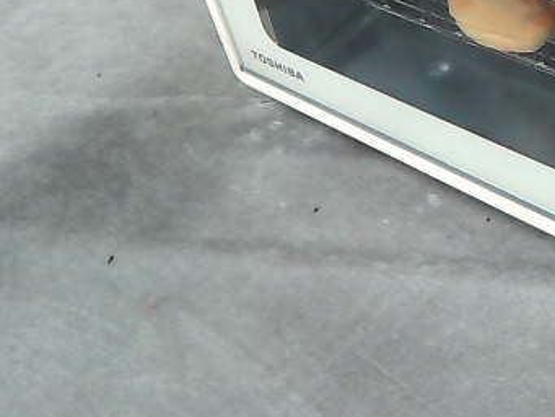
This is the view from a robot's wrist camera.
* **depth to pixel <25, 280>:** 45 centimeters.
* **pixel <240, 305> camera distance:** 40 centimeters.
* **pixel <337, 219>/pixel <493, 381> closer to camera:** Pixel <493, 381>.
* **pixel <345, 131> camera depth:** 44 centimeters.
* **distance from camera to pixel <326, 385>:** 36 centimeters.
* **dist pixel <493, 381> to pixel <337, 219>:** 14 centimeters.
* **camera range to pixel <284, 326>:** 39 centimeters.
